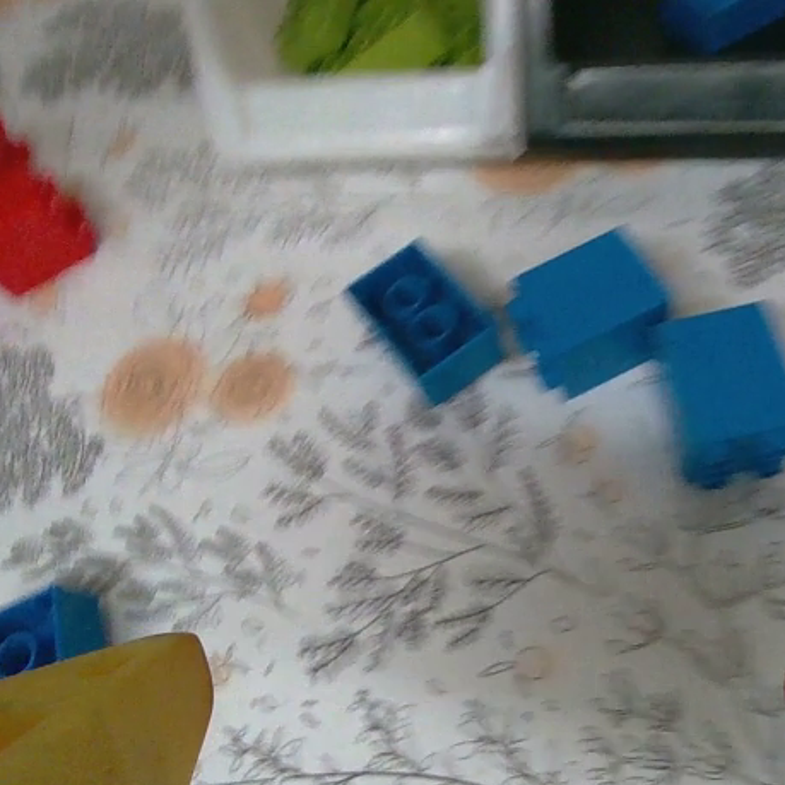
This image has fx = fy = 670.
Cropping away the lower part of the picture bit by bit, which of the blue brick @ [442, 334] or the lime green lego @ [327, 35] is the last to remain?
the lime green lego

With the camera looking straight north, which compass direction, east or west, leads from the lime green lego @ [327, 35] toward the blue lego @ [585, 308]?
east

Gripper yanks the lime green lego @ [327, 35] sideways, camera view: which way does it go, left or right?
right

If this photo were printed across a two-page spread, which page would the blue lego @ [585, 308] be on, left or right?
right

